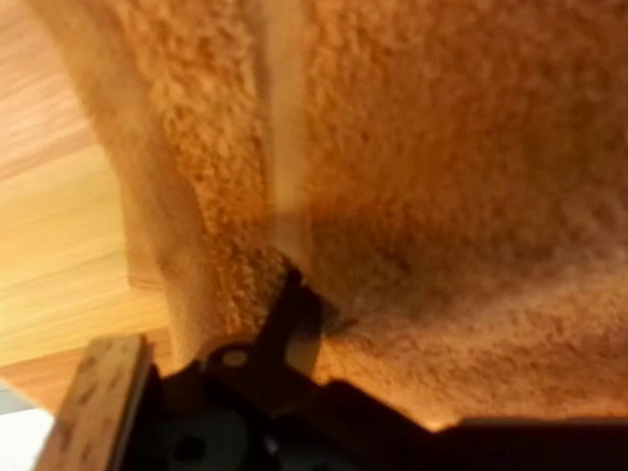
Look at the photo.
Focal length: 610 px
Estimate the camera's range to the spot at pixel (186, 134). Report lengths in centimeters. Somewhere near 13 cm.
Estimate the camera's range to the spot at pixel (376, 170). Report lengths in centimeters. Somewhere near 12 cm.
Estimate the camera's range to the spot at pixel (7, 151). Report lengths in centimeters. Somewhere near 15 cm.
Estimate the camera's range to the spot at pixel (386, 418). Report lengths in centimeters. Somewhere near 9 cm.
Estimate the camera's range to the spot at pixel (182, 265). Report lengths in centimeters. Somewhere near 15 cm.
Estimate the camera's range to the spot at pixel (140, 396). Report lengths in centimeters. Somewhere near 10 cm.
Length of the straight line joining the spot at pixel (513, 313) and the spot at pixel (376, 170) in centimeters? About 4 cm apart.
